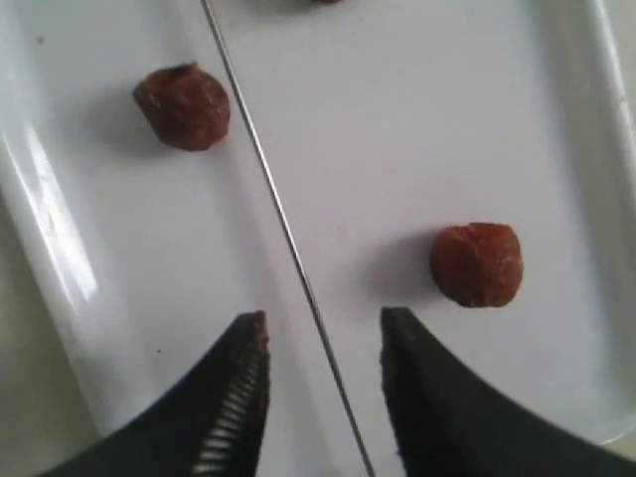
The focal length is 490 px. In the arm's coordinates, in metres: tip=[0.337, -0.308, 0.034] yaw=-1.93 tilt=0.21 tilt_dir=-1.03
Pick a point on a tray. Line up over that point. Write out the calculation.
Tray: at (417, 119)
Going straight down, the gripper lands at: (302, 284)
Gap right in the picture ~ 0.038 m
Gap up in the picture ~ 0.055 m
Picture right, in the arm's axes = (cos(yaw), sin(yaw)) = (cos(-1.93), sin(-1.93)) = (-0.352, -0.936)
Picture up, in the arm's axes = (-sin(yaw), cos(yaw)) = (0.936, -0.352)
Move = gap right * picture right + gap up * picture up = 0.038 * (-0.352, -0.936) + 0.055 * (0.936, -0.352) = (0.038, -0.055) m
Goal = tip + move = (0.337, -0.308) + (0.038, -0.055) = (0.375, -0.363) m
Distance to move = sqrt(0.038**2 + (-0.055)**2) = 0.067 m
Already lined up (within 0.02 m)? 0.067 >= 0.02, so no
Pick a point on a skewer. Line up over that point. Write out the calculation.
Skewer: at (281, 213)
Going straight down, the gripper lands at: (302, 284)
Gap right in the picture ~ -0.007 m
Gap up in the picture ~ 0.024 m
Picture right, in the arm's axes = (cos(yaw), sin(yaw)) = (cos(-1.93), sin(-1.93)) = (-0.352, -0.936)
Picture up, in the arm's axes = (-sin(yaw), cos(yaw)) = (0.936, -0.352)
Move = gap right * picture right + gap up * picture up = -0.007 * (-0.352, -0.936) + 0.024 * (0.936, -0.352) = (0.025, -0.002) m
Goal = tip + move = (0.337, -0.308) + (0.025, -0.002) = (0.362, -0.310) m
Distance to move = sqrt(0.025**2 + (-0.002)**2) = 0.025 m
Already lined up (within 0.02 m)? 0.025 >= 0.02, so no
